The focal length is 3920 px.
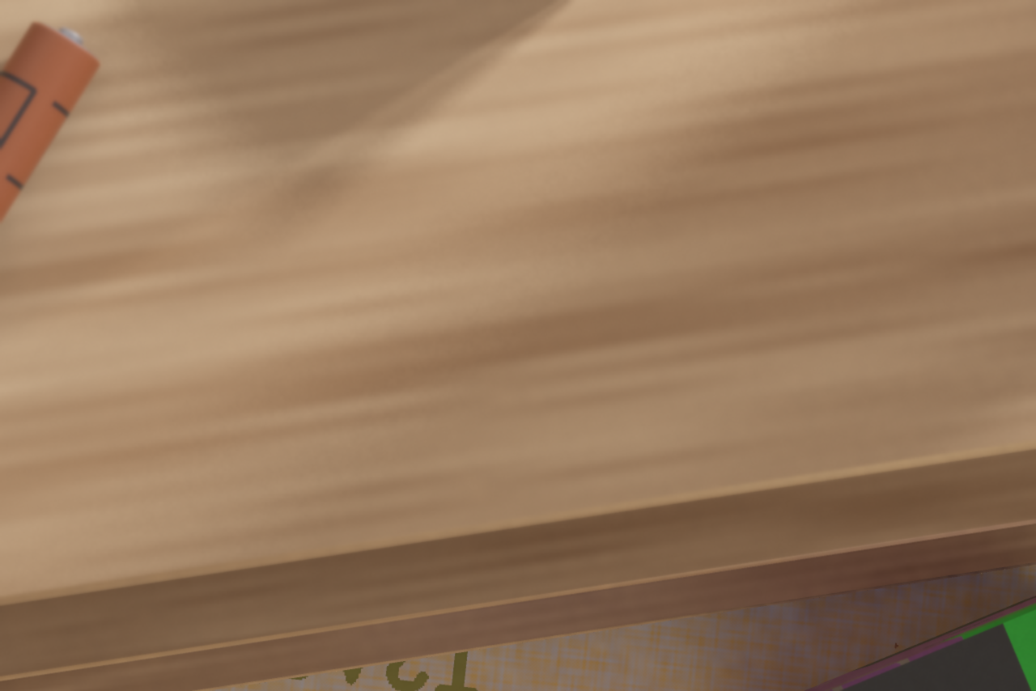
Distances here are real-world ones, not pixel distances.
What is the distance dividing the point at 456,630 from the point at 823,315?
43.5 cm

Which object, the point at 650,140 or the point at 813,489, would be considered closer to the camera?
the point at 650,140

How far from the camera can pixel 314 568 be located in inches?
28.53

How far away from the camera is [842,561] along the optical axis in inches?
37.14

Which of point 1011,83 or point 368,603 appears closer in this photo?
point 1011,83

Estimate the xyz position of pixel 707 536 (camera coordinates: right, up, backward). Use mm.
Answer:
(35, -36, -727)

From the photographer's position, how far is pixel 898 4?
51.9 cm

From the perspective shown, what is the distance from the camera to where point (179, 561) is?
1.669 feet

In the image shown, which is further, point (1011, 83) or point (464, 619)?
point (464, 619)

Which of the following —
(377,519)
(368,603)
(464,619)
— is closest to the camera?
(377,519)

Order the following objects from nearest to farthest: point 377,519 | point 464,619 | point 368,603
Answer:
point 377,519 < point 368,603 < point 464,619

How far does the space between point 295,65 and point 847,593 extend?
0.47 metres

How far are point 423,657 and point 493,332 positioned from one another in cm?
44.5

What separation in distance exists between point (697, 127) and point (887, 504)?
224 millimetres

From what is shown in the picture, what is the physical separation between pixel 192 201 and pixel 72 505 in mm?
43

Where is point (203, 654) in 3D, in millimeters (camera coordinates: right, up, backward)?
(-75, -74, -937)

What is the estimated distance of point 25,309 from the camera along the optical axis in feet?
1.68

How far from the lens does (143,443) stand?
0.51 m

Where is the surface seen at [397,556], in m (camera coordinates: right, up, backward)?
(-0.022, -0.039, -0.725)

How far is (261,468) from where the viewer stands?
0.51m

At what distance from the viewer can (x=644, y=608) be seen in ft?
3.09

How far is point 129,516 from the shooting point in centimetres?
50.9

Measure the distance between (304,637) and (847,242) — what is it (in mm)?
441
